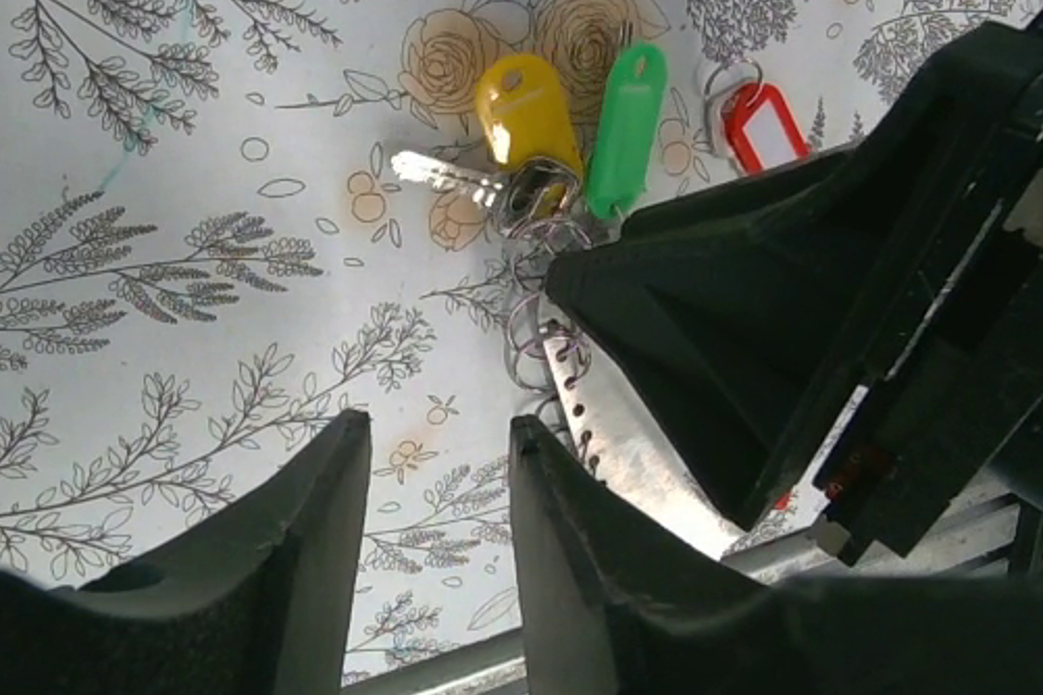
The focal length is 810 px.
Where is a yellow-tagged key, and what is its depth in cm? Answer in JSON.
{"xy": [519, 94], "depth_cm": 20.5}
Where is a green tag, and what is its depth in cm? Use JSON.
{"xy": [636, 88], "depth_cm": 22.1}
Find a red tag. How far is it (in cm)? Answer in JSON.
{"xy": [765, 136], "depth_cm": 25.1}
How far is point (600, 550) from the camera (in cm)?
8.5
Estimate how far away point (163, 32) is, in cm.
17.8
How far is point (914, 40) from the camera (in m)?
0.269
